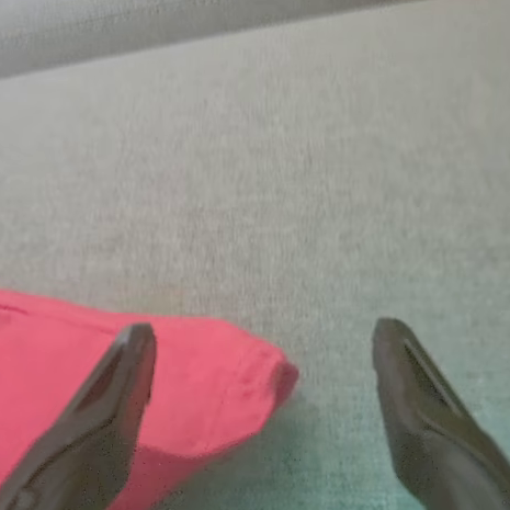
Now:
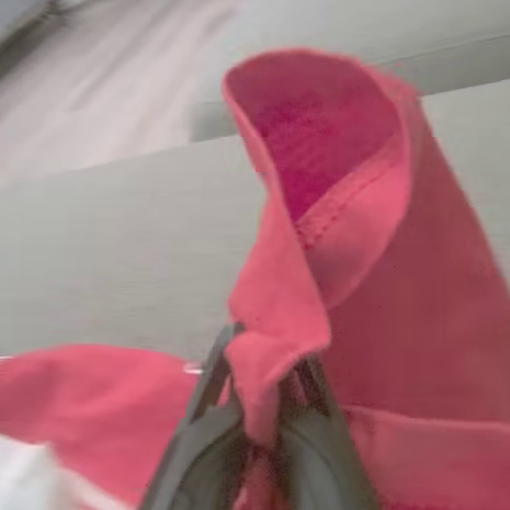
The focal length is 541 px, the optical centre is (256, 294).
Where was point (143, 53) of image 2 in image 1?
out of view
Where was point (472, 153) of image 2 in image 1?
[80, 128]
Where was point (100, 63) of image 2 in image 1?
out of view
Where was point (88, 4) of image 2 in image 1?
out of view
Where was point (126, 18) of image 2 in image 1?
out of view
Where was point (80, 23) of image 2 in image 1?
out of view
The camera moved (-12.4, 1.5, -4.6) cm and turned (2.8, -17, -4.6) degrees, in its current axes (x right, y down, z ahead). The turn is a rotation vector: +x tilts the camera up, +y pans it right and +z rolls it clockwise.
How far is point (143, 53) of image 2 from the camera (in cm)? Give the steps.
In image 1: out of view, so can't triangulate
Estimated depth ≈ 206.8 cm
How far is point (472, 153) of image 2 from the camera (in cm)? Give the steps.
In image 1: (80, 128)
Lens distortion: small
With the camera's turn undone = (80, 128) rotated by (-2.8, 17, 4.6) degrees = (259, 157)
Parallax in x = 259 - 472 = -213 px
Pixels from centre = 259 - 256 = 3 px
Depth = (focal length * move right - pixels from centre * move ahead) / parallax = (541 * (-12.4) - 3 * (-4.6)) / (-213) = (-6708.4 - (-13.8)) / (-213) = -6694.6 / (-213) = 31.4 cm
